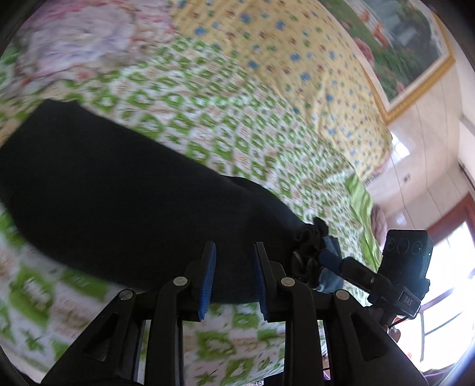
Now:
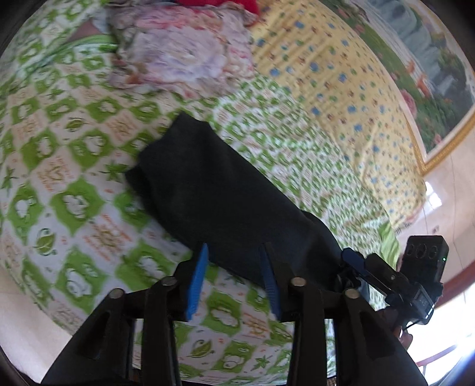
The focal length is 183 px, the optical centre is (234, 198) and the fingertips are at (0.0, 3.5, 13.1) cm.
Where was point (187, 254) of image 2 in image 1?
[66, 269]
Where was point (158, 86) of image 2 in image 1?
[47, 78]
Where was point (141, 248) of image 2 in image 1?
[23, 271]
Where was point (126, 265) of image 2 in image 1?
[14, 293]
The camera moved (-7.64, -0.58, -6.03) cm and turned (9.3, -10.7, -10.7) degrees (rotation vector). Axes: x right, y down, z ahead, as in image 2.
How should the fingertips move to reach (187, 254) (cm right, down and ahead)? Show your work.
In image 1: (66, 269)
Lens distortion: too large to triangulate
Depth ≈ 16.0 cm
Right of the camera ≈ -4.3 cm
Down from the camera ≈ 5.1 cm
Offset = (right, down, depth) - fingertips = (-4.3, 5.1, 16.0) - (0.0, 3.5, 13.1) = (-4.3, 1.6, 2.9) cm
Between the fingers? no
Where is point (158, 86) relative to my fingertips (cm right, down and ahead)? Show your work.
In image 1: (47, 78)
Lens distortion: too large to triangulate
Depth ≈ 23.1 cm
Right of the camera ≈ -11.9 cm
Down from the camera ≈ -17.7 cm
Offset = (right, down, depth) - fingertips = (-11.9, -17.7, 23.1) - (0.0, 3.5, 13.1) = (-11.9, -21.2, 10.0) cm
Between the fingers? no
